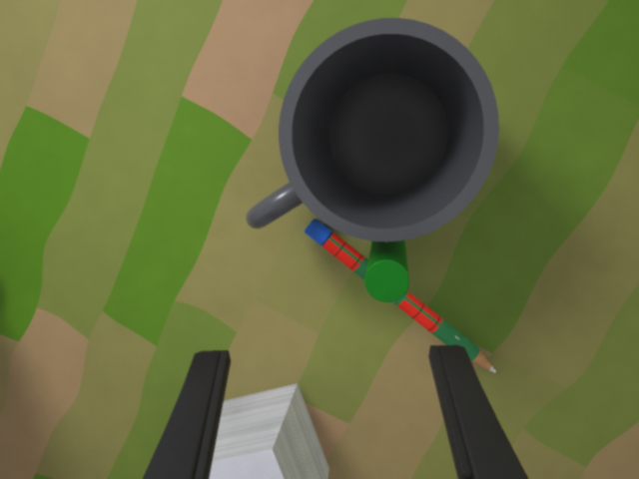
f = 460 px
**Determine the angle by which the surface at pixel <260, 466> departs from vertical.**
90°.

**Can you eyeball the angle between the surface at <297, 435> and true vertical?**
0°.

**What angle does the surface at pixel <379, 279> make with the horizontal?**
0°.

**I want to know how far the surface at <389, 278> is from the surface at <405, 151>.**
8.5 cm.

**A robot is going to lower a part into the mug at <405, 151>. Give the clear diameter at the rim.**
6.5 cm.

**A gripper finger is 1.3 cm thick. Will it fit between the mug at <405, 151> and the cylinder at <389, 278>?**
Nope.

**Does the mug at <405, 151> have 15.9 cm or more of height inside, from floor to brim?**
Nope.

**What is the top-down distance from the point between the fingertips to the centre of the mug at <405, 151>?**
5.2 cm.

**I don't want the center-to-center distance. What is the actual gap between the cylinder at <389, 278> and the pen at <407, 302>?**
0.8 cm.

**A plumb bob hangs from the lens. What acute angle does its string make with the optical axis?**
16°.

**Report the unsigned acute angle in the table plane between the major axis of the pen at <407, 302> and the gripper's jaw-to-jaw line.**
39°.

